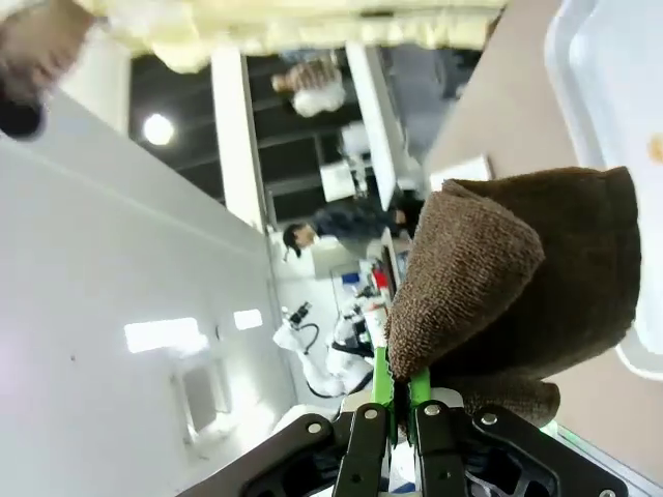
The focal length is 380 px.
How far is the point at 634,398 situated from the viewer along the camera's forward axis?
284 millimetres

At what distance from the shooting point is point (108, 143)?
2.389 metres

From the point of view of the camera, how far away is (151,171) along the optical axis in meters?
3.044

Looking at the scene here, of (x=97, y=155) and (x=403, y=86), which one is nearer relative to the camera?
(x=97, y=155)

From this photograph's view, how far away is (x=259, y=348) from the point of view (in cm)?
495.3

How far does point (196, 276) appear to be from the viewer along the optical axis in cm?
355.5

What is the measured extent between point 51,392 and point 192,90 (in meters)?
5.792

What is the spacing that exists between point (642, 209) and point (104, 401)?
2.354m

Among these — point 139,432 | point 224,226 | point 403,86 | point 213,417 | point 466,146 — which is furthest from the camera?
point 224,226

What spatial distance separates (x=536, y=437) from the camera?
8.0 centimetres

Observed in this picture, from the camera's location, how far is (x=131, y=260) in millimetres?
2481

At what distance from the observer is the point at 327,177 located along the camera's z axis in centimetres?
532.1

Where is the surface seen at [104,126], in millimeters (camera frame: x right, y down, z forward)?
(-1641, -983, 2350)

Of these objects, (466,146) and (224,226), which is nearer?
(466,146)

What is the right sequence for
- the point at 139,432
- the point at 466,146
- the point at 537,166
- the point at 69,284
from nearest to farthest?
the point at 537,166
the point at 466,146
the point at 69,284
the point at 139,432

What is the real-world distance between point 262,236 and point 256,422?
3.194 meters

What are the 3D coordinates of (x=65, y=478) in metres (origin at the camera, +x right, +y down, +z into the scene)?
(-1.246, 1.051, 1.276)

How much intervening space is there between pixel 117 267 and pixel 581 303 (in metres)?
2.643

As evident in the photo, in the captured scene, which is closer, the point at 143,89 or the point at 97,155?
the point at 97,155

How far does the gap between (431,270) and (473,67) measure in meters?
2.192

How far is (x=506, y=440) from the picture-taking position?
8.0cm

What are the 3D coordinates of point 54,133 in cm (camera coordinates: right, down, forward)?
(-163.3, -76.2, 177.2)

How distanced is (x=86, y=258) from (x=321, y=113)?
5.279m
